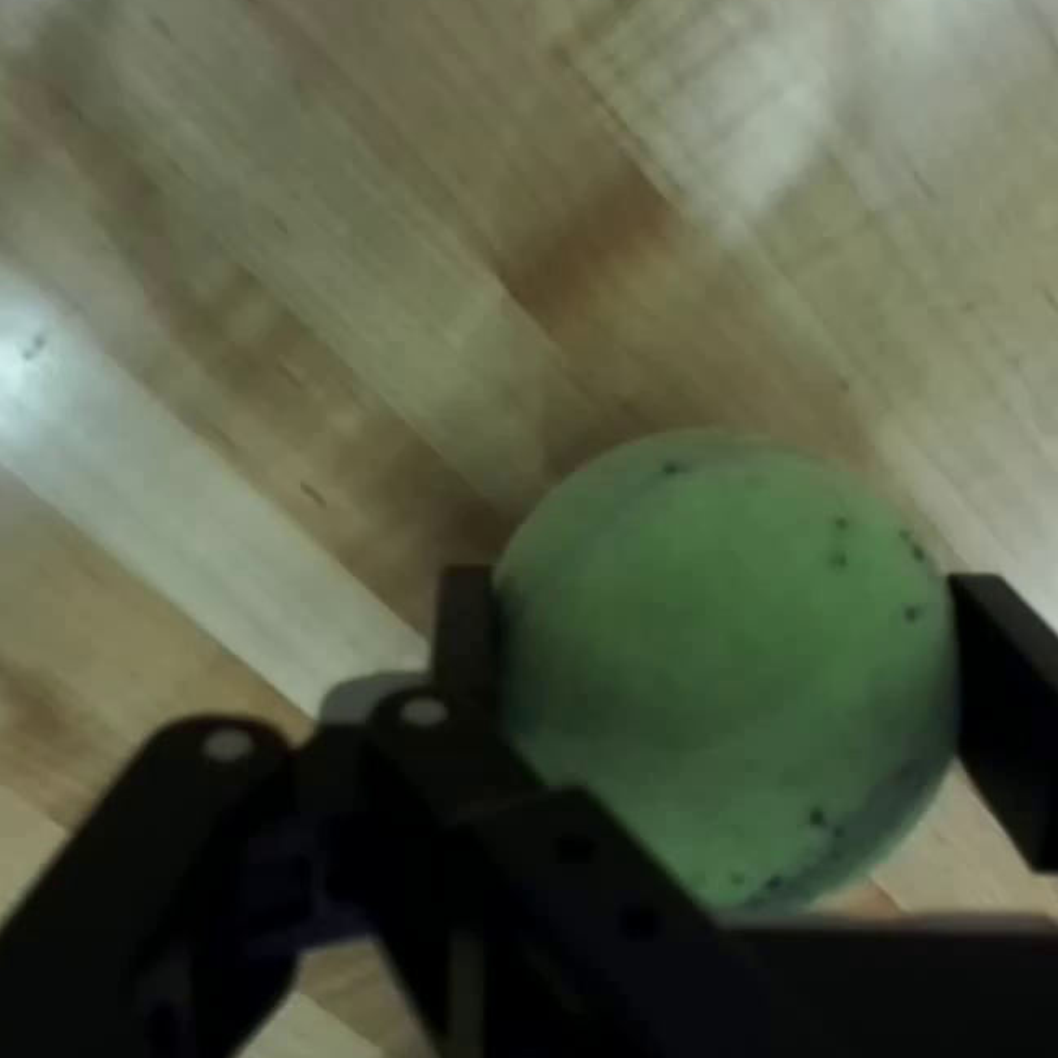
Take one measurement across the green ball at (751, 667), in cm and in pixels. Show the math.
Actual size ≈ 6.3 cm
Edges: (543, 499), (927, 809)
Size in pixels = √((927 - 543)² + (809 - 499)²) = 494 px
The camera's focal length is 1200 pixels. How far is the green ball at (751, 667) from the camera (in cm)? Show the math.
Distance = focal length · actual size / size in pixels = 1200 · 6.3 / 494 = 15.3 cm
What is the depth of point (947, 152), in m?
0.175
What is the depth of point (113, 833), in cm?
9.9
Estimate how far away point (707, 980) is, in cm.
7.7
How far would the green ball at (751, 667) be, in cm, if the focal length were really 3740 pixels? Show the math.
Distance = focal length · actual size / size in pixels = 3740 · 6.3 / 494 = 47.7 cm
